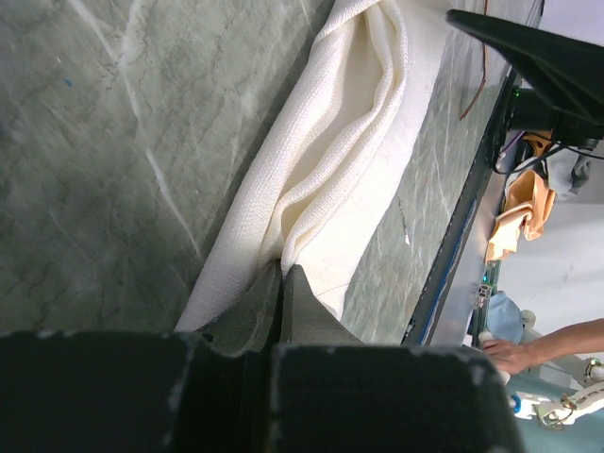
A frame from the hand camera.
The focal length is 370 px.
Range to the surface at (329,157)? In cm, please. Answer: 14.3cm
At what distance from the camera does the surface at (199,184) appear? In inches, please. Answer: 4.6in
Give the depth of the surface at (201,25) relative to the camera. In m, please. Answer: 0.104m
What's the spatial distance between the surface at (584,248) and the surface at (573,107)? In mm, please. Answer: 1291mm
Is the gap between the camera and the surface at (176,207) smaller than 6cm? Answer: No
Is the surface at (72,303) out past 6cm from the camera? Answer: Yes
